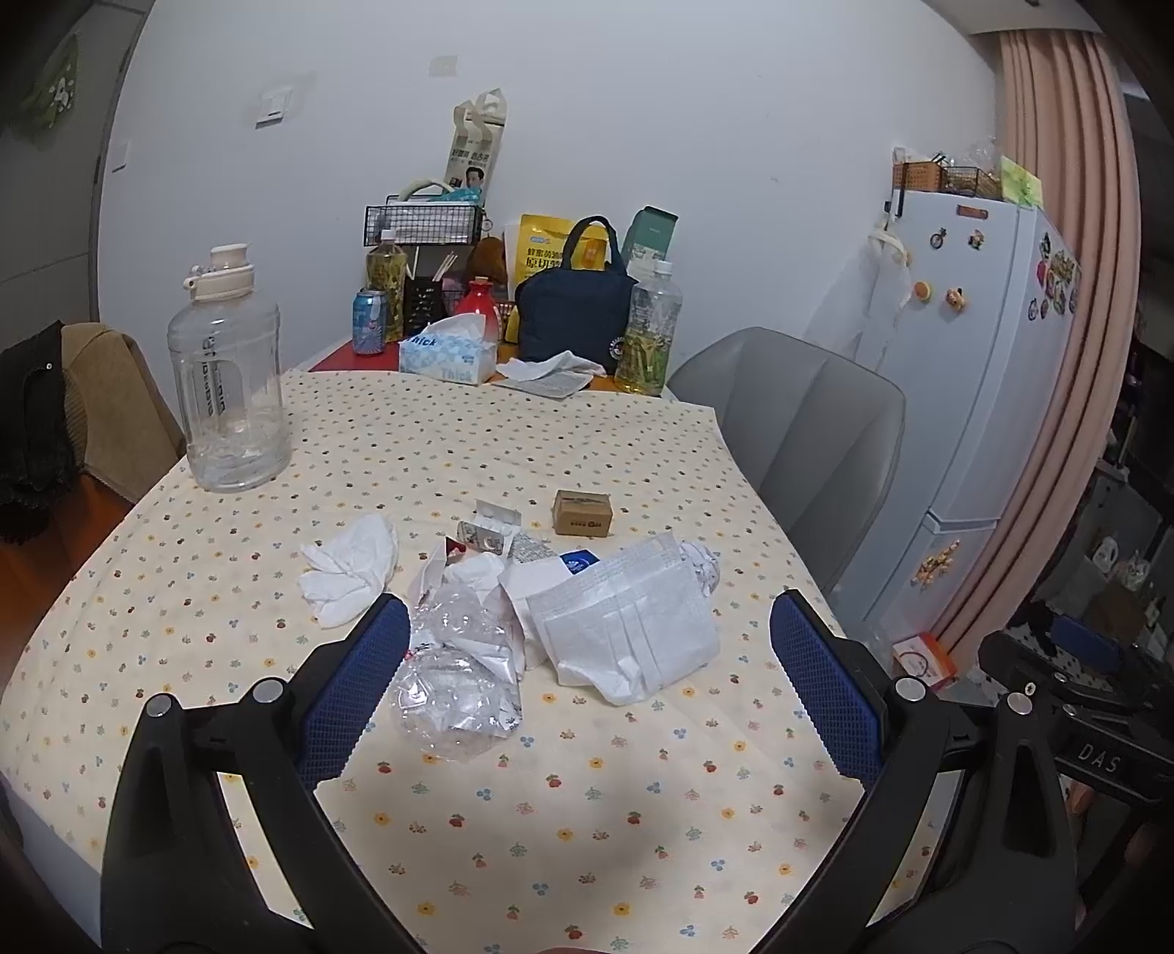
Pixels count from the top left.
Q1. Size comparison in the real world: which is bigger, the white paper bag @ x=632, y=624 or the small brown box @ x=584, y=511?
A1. the white paper bag

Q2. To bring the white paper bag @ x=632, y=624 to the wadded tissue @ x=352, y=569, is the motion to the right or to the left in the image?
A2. left

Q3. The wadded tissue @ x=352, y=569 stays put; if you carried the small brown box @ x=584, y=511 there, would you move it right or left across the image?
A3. left

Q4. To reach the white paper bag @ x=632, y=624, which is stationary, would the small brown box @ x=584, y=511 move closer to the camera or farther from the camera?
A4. closer

